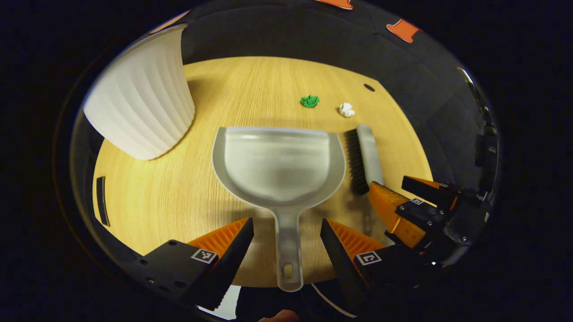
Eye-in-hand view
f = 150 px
Judge whether pixel (346,111) lies more than 0.5 metres away from the camera. Yes or no?
Answer: No.
What's the as-the-crow-flies distance from pixel (225,261) to pixel (330,235) in m? Number only.
Answer: 0.094
Range to pixel (330,235) in m? Number only.
Answer: 0.114
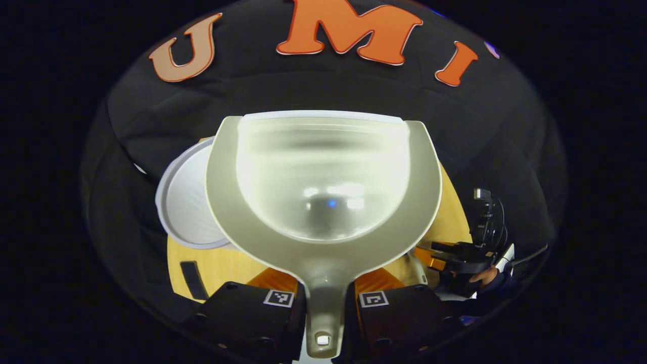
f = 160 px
Judge whether the dustpan at pixel (323,187) lies more than 0.31 metres away from the camera. Yes or no?
Answer: No.
What's the as-the-crow-flies distance from the dustpan at pixel (323,187) to pixel (384,127) in m? Number only.
Answer: 0.095
Range to pixel (232,139) in m? Number only.
Answer: 0.142
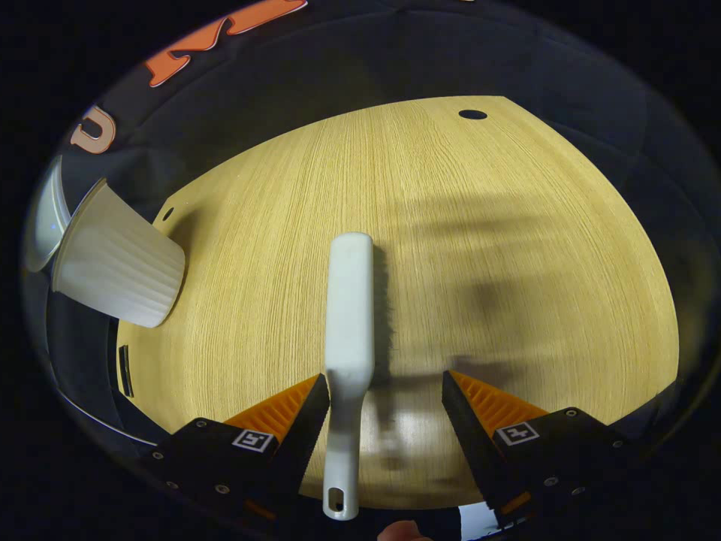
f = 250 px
Judge whether the wooden desktop at pixel (532,301) lies more than 0.092 metres away from the camera. Yes or no?
Answer: Yes.
What's the as-the-crow-flies distance from the small broom at pixel (350,330) to the wooden desktop at pixel (532,301) in m? Number only.
Answer: 0.143
Range to pixel (508,155) in m? Number only.
Answer: 0.225
